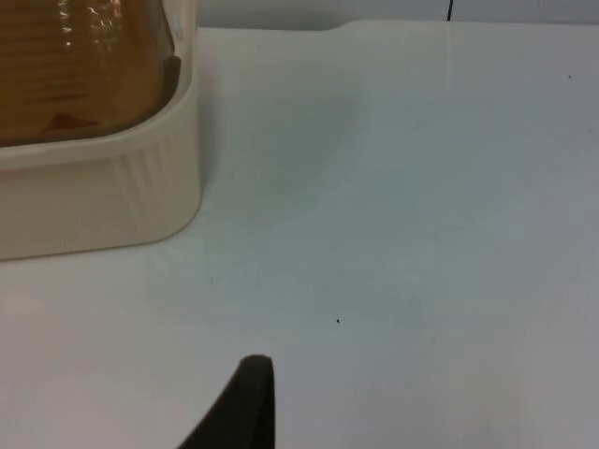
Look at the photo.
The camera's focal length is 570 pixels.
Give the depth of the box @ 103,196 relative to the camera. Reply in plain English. Close to 436 mm.
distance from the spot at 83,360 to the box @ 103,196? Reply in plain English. Close to 123 mm.
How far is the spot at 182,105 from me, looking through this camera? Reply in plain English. Roughly 412 mm from the viewpoint.
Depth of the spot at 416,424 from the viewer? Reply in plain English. It's about 386 mm away.
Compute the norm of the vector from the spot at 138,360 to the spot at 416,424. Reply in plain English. 204 mm or so.
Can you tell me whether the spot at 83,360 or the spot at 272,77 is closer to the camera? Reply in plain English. The spot at 83,360 is closer to the camera.
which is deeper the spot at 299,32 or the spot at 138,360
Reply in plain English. I think the spot at 299,32.
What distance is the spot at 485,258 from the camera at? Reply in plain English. Estimated at 475 mm.
